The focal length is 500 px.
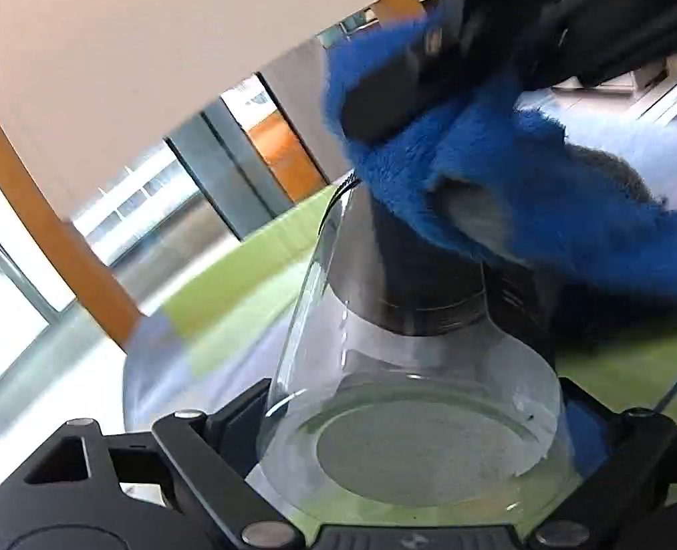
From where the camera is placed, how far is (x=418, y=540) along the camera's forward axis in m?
0.060

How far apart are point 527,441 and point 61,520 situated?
0.094m

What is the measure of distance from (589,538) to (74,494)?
0.078 metres

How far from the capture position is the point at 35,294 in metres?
2.189

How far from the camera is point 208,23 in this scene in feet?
1.202

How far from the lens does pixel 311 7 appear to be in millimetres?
378

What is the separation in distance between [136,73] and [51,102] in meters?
0.081

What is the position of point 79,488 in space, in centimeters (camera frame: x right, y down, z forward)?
(-4.4, 3.5, 6.9)

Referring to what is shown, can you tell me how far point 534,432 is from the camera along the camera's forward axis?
0.102 m

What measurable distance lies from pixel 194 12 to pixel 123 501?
1.292ft

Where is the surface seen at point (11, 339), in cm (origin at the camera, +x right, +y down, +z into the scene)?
(-176.1, 33.8, 222.8)

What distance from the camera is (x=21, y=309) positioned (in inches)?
86.26

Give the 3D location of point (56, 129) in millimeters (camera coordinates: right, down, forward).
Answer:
(-247, -121, 367)

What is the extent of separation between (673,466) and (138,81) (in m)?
0.426

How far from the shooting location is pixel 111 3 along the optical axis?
1.118ft

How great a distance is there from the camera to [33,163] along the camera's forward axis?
36.8cm

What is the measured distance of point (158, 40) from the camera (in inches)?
14.27
